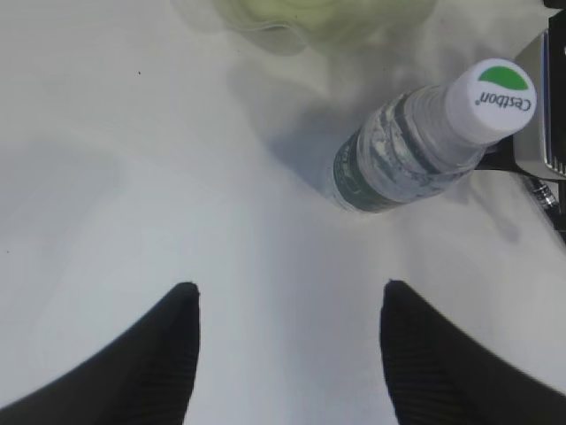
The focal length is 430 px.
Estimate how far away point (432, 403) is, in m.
0.09
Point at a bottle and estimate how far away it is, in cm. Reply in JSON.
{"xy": [427, 137], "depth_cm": 20.6}
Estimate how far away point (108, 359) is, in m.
0.08
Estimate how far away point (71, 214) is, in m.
0.31
